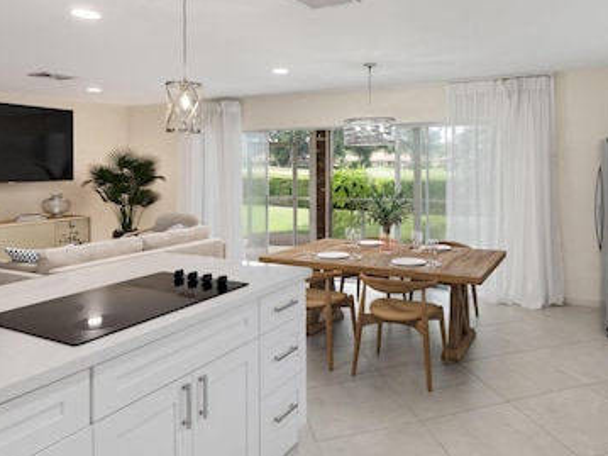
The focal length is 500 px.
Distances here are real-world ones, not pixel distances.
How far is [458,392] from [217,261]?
5.61ft

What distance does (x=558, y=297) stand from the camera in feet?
15.9

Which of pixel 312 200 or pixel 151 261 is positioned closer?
pixel 151 261

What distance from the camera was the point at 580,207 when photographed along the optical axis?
473cm

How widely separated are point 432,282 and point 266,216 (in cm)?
410

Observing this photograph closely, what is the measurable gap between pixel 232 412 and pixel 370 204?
18.0ft

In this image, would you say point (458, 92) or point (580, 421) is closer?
point (580, 421)

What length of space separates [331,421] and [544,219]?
3.15 metres

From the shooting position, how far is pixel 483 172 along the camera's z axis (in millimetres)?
5128

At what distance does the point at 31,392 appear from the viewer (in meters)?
1.48

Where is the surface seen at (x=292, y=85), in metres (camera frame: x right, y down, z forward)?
(-0.12, -1.71, 5.82)

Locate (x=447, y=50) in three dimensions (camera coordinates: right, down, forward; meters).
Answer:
(1.18, -1.46, 3.78)

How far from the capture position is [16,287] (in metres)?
2.43

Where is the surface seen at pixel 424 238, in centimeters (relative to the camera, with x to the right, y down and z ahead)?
(145, 10, 583)

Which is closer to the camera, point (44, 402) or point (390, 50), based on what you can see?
point (44, 402)

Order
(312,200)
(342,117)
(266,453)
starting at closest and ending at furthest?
1. (266,453)
2. (342,117)
3. (312,200)

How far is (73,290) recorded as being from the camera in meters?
2.36

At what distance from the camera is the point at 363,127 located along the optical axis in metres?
4.44

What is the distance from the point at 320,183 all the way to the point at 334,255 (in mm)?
3978

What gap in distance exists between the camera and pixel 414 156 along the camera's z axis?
5773 mm

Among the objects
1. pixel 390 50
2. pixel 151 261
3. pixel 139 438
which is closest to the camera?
pixel 139 438

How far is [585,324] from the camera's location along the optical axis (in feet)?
14.0

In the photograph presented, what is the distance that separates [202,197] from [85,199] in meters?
1.87
